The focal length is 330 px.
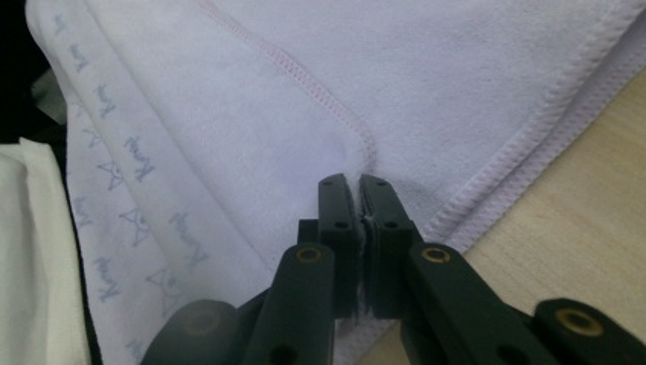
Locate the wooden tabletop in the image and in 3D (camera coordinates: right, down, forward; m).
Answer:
(579, 236), at (0.079, 0.017, 0.101)

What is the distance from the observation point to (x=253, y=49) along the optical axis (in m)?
0.17

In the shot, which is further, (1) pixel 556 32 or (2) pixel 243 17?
(2) pixel 243 17

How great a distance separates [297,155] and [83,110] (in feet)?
0.57

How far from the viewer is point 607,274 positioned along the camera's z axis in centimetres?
9.6

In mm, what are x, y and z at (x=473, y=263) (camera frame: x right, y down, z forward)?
(42, 23, 92)

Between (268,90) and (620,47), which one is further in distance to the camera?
(268,90)

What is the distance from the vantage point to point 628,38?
0.09 m

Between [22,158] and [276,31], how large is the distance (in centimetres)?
25.0

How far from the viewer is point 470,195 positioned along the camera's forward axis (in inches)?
3.71

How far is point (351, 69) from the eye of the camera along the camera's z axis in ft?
0.48

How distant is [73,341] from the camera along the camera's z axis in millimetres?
189

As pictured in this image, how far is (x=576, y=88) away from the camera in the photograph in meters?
0.09

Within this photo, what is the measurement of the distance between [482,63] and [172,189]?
143 mm

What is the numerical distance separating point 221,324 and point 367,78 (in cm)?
11.3

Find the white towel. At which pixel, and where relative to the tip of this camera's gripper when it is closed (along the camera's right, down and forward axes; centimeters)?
[427, 84], offset (3.0, -4.2, 0.8)

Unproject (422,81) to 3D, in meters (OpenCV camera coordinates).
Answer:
(0.037, -0.037, 0.123)

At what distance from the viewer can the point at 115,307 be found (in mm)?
166

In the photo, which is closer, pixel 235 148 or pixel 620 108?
pixel 620 108
